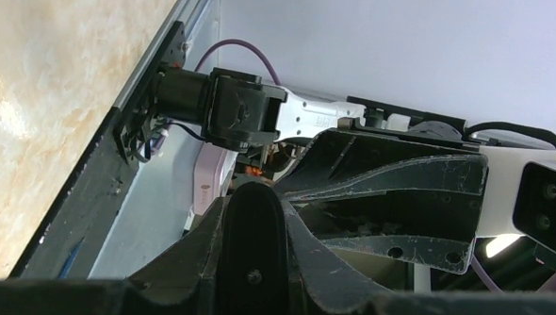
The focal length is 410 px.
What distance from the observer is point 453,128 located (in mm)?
362

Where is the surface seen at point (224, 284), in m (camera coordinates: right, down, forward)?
(-0.012, 0.029, 0.091)

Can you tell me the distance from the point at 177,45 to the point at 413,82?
0.486 m

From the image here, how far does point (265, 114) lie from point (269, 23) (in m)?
0.363

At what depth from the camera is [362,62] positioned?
79.5 centimetres

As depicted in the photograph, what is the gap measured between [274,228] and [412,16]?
69.7 centimetres

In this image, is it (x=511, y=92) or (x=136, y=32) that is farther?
(x=511, y=92)

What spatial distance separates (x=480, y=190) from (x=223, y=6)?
631 millimetres

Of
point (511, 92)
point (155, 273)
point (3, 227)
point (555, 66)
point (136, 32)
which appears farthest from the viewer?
point (511, 92)

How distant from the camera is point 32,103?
264 millimetres

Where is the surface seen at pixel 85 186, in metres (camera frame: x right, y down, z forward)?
(-0.181, 0.027, 0.369)

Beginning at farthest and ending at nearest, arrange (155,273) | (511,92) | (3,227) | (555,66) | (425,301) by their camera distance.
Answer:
(511,92) > (555,66) > (3,227) > (155,273) > (425,301)

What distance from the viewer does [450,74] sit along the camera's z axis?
2.555 feet

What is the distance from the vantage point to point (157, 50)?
18.75 inches

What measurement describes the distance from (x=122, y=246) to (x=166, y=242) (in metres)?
0.259

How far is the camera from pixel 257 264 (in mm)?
93

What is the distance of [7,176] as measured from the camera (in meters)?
0.255

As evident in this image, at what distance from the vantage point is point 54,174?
31.4 centimetres

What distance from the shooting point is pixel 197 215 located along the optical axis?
0.963 metres

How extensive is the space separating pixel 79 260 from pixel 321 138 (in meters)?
0.274

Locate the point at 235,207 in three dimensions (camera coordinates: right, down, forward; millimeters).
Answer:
(-11, 12, 100)

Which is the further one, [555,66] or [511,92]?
[511,92]

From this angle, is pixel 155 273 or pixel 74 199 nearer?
pixel 155 273
